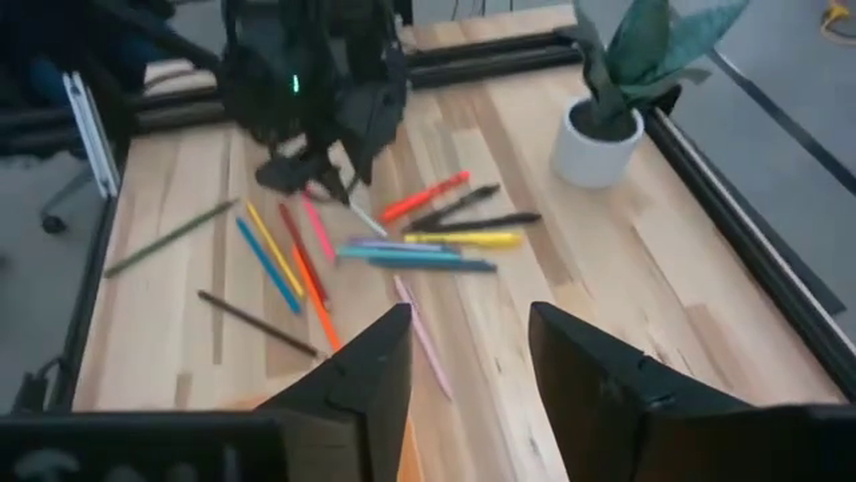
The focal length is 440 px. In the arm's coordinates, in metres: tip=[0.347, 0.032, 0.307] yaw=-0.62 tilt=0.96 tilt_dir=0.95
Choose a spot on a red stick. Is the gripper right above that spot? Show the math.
Red stick: at (399, 208)
Where the gripper would land: (443, 476)
Error right in the picture ≈ -0.050 m
Error up in the picture ≈ 0.295 m
Picture right, in the arm's axes = (cos(yaw), sin(yaw)) = (cos(-0.62), sin(-0.62)) = (0.814, -0.581)
Picture up, in the arm's axes = (-sin(yaw), cos(yaw)) = (0.581, 0.814)
Move = error right × picture right + error up × picture up = -0.050 × (0.814, -0.581) + 0.295 × (0.581, 0.814) = (0.131, 0.269) m
Goal = tip + move = (0.347, 0.032) + (0.131, 0.269) = (0.478, 0.301) m
Length of the move = √(0.131² + 0.269²) = 0.299 m
Lined up (within 0.02 m)? 0.299 ≥ 0.02, so no
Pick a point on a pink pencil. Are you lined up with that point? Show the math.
Pink pencil: at (403, 288)
Where the gripper would land: (443, 476)
Error right in the picture ≈ -0.041 m
Error up in the picture ≈ 0.185 m
Picture right, in the arm's axes = (cos(yaw), sin(yaw)) = (cos(-0.62), sin(-0.62)) = (0.814, -0.581)
Picture up, in the arm's axes = (-sin(yaw), cos(yaw)) = (0.581, 0.814)
Move = error right × picture right + error up × picture up = -0.041 × (0.814, -0.581) + 0.185 × (0.581, 0.814) = (0.074, 0.174) m
Goal = tip + move = (0.347, 0.032) + (0.074, 0.174) = (0.421, 0.206) m
Length of the move = √(0.074² + 0.174²) = 0.189 m
Lined up (within 0.02 m)? 0.189 ≥ 0.02, so no
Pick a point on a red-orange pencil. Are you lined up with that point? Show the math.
Red-orange pencil: at (328, 327)
Where the gripper would land: (443, 476)
Error right in the picture ≈ -0.118 m
Error up in the picture ≈ 0.139 m
Picture right, in the arm's axes = (cos(yaw), sin(yaw)) = (cos(-0.62), sin(-0.62)) = (0.814, -0.581)
Picture up, in the arm's axes = (-sin(yaw), cos(yaw)) = (0.581, 0.814)
Move = error right × picture right + error up × picture up = -0.118 × (0.814, -0.581) + 0.139 × (0.581, 0.814) = (-0.015, 0.182) m
Goal = tip + move = (0.347, 0.032) + (-0.015, 0.182) = (0.332, 0.214) m
Length of the move = √((-0.015)² + 0.182²) = 0.183 m
Lined up (within 0.02 m)? 0.183 ≥ 0.02, so no
